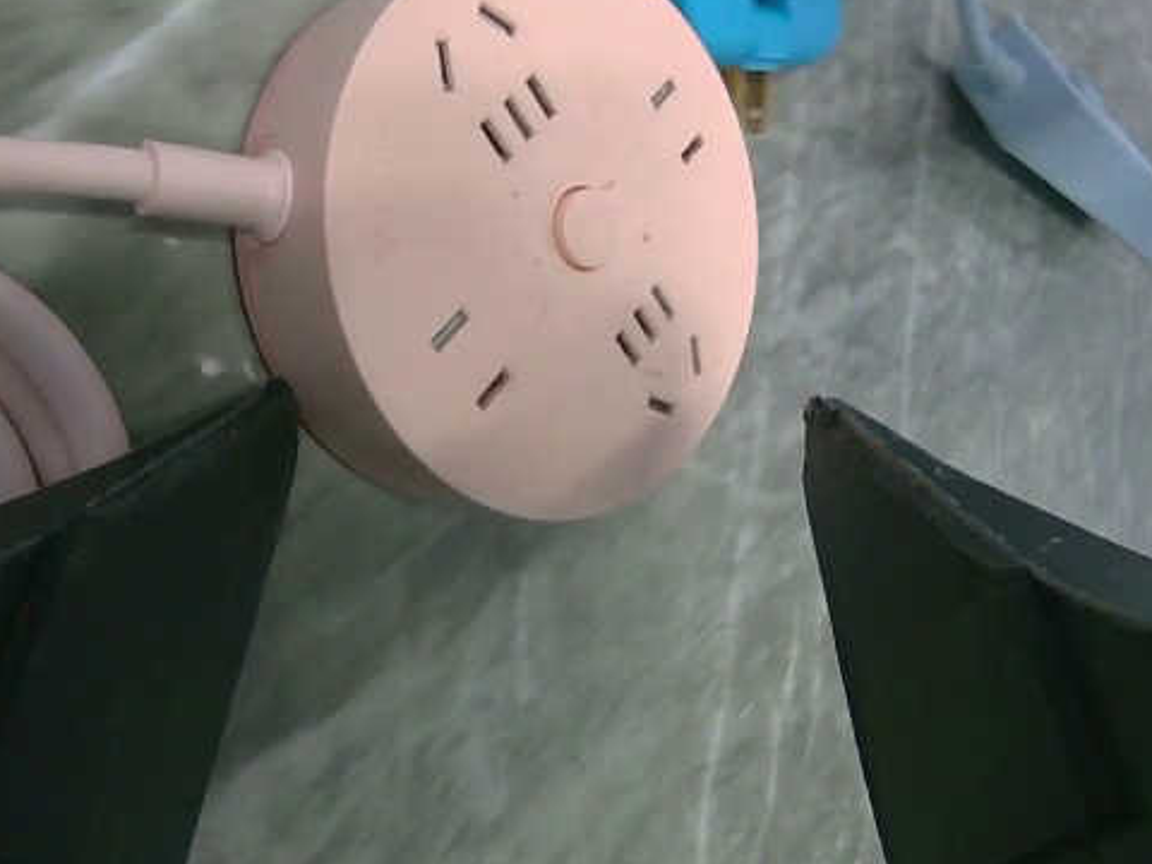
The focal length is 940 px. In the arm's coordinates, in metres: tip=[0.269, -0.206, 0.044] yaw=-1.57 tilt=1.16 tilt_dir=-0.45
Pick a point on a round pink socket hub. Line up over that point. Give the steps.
Round pink socket hub: pixel (502, 294)
Going straight down, the gripper lands at: (529, 412)
Offset right in the picture ≈ -0.006 m
Offset up in the picture ≈ 0.018 m
Picture right, in the arm's axes = (cos(yaw), sin(yaw)) = (cos(-1.57), sin(-1.57)) = (0.001, -1.000)
Picture up, in the arm's axes = (-sin(yaw), cos(yaw)) = (1.000, 0.001)
Move = offset right * picture right + offset up * picture up = -0.006 * (0.001, -1.000) + 0.018 * (1.000, 0.001) = (0.018, 0.006) m
New position = tip + move = (0.269, -0.206) + (0.018, 0.006) = (0.287, -0.200) m
Distance to move = sqrt(0.018^2 + 0.006^2) = 0.019 m
Lined up before the move (within 0.02 m)? 0.019 < 0.02, so yes
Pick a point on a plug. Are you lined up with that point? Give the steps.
Plug: pixel (1042, 114)
Going straight down, the gripper lands at: (529, 412)
Offset right in the picture ≈ 0.213 m
Offset up in the picture ≈ 0.093 m
Picture right, in the arm's axes = (cos(yaw), sin(yaw)) = (cos(-1.57), sin(-1.57)) = (0.001, -1.000)
Picture up, in the arm's axes = (-sin(yaw), cos(yaw)) = (1.000, 0.001)
Move = offset right * picture right + offset up * picture up = 0.213 * (0.001, -1.000) + 0.093 * (1.000, 0.001) = (0.093, -0.213) m
New position = tip + move = (0.269, -0.206) + (0.093, -0.213) = (0.362, -0.419) m
Distance to move = sqrt(0.093^2 + (-0.213)^2) = 0.232 m
Lined up (within 0.02 m)? 0.232 >= 0.02, so no
